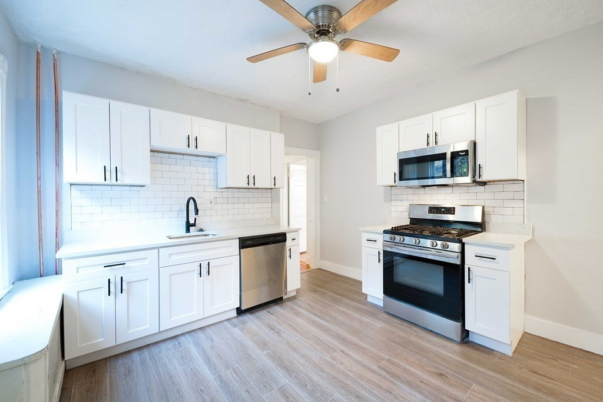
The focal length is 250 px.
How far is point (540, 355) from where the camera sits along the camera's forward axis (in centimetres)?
205

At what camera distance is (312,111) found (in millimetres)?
4004

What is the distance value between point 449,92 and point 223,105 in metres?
2.85

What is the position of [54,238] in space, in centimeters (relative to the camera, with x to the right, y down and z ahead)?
(-230, 35, 231)

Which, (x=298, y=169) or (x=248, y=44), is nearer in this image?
(x=248, y=44)

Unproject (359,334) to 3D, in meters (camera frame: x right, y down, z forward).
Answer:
(0.57, 1.31, 2.42)

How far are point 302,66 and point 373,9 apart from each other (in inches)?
47.8

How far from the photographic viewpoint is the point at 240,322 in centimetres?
268

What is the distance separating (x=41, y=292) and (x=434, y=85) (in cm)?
438

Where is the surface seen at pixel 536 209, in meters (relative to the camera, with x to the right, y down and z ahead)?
(2.23, 0.08, 2.35)

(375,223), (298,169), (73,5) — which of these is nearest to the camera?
(73,5)

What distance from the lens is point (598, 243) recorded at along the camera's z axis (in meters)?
2.07

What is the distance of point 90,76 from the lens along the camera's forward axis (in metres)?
2.50

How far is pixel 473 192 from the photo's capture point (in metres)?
2.74

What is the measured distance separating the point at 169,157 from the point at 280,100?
1664 millimetres

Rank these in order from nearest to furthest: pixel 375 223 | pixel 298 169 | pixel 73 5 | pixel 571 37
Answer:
1. pixel 73 5
2. pixel 571 37
3. pixel 375 223
4. pixel 298 169

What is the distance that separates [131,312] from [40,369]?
925mm

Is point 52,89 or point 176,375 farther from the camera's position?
point 52,89

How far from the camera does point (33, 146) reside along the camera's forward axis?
7.34ft

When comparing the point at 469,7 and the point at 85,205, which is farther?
the point at 85,205

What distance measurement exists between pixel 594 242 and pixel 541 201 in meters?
0.48

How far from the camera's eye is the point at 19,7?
182cm

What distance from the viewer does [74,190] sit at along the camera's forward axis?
240cm
